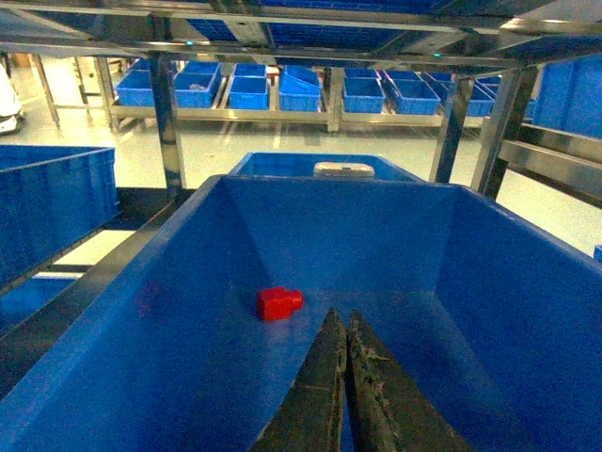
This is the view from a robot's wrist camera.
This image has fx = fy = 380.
<question>What's the camera's distance to the red block at pixel <278, 302>? Round it.</question>
<answer>49 cm.</answer>
<question>How far apart, point to point, are the red block at pixel <278, 302> and the surface at <78, 36>? Round it.</question>
<answer>Best guess: 49 cm.</answer>
<question>Which is nearer to us in this shot, the surface at <78, 36> or the surface at <270, 169>?</question>
<answer>I'd say the surface at <78, 36>.</answer>
<question>Is the surface at <368, 293> nearer the camera than the surface at <539, 166>, or is it the reverse?</question>
<answer>the surface at <368, 293></answer>
<question>In this picture, how far from the camera is the surface at <128, 247>? Round it.</question>
<answer>62 cm.</answer>
<question>How far off is the surface at <93, 198> from whoever took this picture? Round it.</question>
<answer>That's 81 cm.</answer>
<question>How far back from the lens is the surface at <266, 385>? Round it.</question>
<answer>Roughly 39 cm from the viewpoint.</answer>
<question>Measure the surface at <266, 385> to the surface at <270, 169>, straight line. Round it.</question>
<answer>64 cm or so.</answer>
